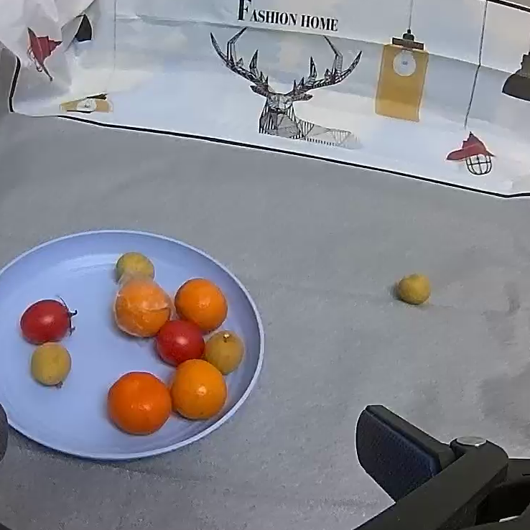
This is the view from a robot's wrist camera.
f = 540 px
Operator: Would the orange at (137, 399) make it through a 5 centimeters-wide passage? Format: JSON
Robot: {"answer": true}
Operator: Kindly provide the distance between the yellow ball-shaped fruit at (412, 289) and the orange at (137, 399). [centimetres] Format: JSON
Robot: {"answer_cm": 23.9}
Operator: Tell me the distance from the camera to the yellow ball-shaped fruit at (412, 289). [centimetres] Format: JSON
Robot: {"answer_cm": 40.2}
